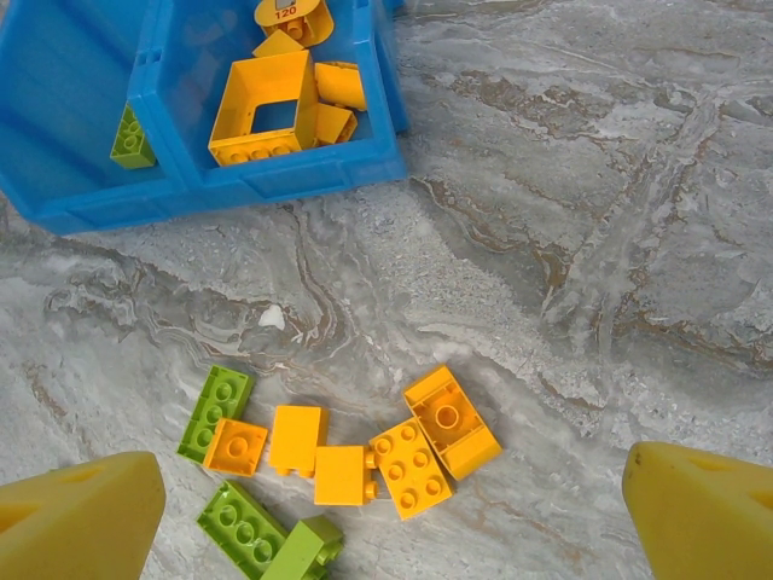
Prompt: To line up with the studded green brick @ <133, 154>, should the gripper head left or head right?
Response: left

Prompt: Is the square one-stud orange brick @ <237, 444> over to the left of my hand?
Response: yes

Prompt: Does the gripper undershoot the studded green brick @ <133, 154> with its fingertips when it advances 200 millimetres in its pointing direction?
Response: yes

